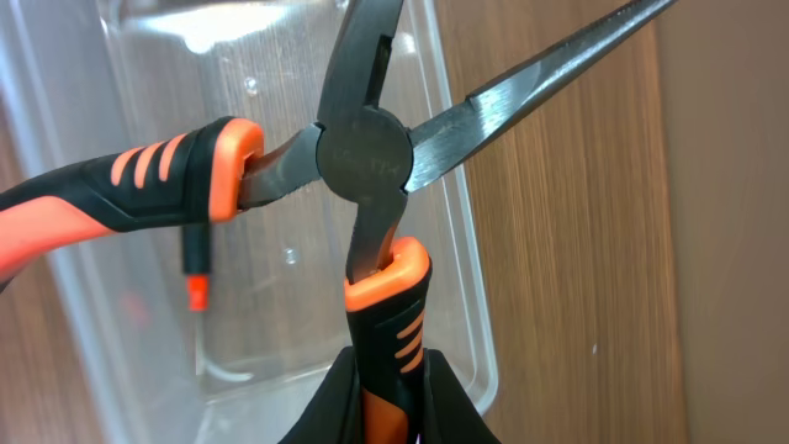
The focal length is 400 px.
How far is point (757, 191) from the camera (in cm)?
32.1
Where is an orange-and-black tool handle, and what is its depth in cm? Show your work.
Location: (385, 297)
Endpoints: (351, 341), (422, 341)
Size in the image = 422 − 351 = 71 px
Actual size ≈ 1.3 cm
Distance = focal length × actual size ÷ size in the image = 400 × 1.3 ÷ 71 = 7.3 cm
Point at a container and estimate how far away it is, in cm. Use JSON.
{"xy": [125, 72], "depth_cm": 24.4}
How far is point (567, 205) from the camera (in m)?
0.350
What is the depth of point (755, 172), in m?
0.320
